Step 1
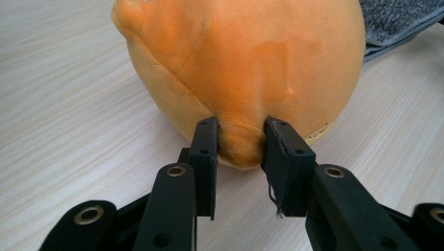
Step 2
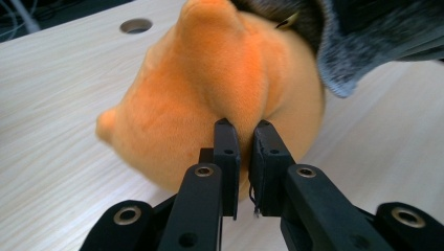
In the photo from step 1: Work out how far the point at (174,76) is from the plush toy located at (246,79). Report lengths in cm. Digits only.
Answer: 3.1
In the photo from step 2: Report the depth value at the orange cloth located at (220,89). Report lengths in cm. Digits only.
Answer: 9.2
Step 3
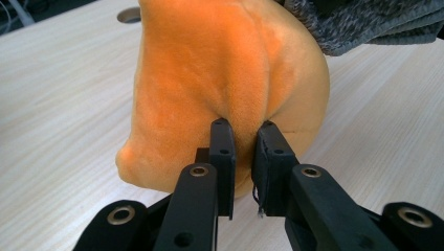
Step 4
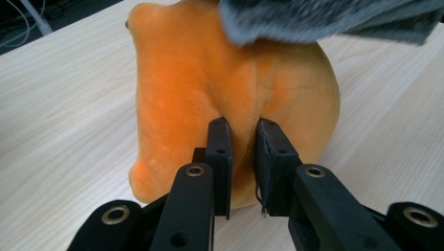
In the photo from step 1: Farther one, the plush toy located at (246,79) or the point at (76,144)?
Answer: point at (76,144)
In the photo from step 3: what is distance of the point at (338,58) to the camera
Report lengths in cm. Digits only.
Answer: 27.4
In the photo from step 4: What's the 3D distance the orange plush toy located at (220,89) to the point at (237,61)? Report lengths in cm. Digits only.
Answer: 1.3
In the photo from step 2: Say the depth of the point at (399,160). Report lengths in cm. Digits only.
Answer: 20.6
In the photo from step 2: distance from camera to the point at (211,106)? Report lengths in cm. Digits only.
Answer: 9.7
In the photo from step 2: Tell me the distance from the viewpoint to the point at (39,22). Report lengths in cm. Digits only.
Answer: 159.5
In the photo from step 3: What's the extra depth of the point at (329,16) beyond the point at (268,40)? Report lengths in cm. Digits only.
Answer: 2.7
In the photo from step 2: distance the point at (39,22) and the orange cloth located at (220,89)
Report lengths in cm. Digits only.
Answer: 210.4
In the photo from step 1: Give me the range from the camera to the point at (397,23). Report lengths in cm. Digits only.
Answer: 23.7
